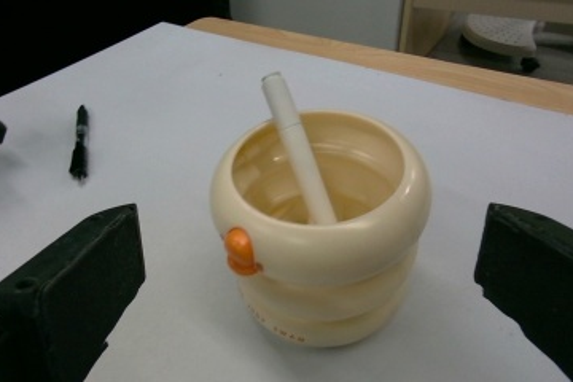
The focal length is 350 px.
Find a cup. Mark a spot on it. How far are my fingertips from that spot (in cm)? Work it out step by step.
Where the fingertips would meet: at (303, 211), depth ≈ 11.2 cm
Cup: at (322, 272), depth ≈ 13.3 cm
Forward = object depth − fingertip depth = 13.3 − 11.2 = 2.1 cm
Right of the fingertips ≈ 0.9 cm
Down from the fingertips ≈ 2.5 cm
Straight-line distance = √(forward² + right² + down²) = √(2.1² + 0.9² + 2.5²) = 3.4 cm
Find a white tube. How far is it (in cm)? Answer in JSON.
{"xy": [276, 91], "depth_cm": 17.3}
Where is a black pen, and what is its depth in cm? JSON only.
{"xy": [78, 161], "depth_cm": 33.2}
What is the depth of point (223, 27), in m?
0.614
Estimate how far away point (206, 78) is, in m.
0.444
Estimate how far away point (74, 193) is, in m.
0.314
